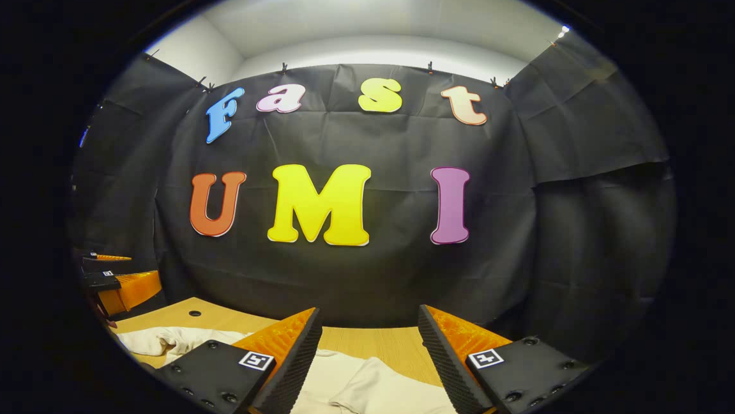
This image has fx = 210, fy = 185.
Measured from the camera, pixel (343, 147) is 73.3 centimetres away.
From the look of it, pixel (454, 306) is 63.5 centimetres from the camera.
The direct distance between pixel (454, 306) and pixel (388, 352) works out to 33.2 centimetres.
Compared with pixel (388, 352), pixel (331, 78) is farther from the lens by 37.3 centimetres.
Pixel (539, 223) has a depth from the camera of 62.6 centimetres.
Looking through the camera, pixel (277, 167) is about 70.3 centimetres away.
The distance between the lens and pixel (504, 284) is 62.2 centimetres.
